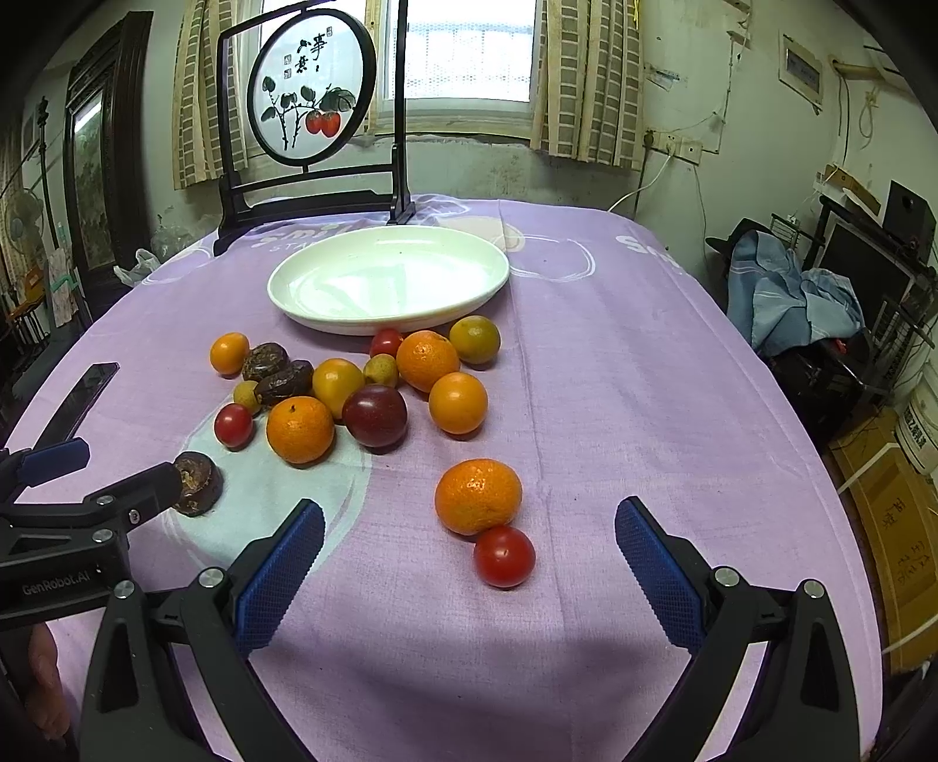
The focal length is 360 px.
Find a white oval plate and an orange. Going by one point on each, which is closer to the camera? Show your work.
White oval plate: at (366, 281), depth ≈ 38.0 cm
Orange: at (476, 496), depth ≈ 16.2 cm
Comparison: 16.2 < 38.0
Answer: orange
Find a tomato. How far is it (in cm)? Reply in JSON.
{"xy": [503, 554], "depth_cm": 15.0}
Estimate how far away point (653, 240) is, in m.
0.549
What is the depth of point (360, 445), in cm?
22.4
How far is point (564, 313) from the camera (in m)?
0.341
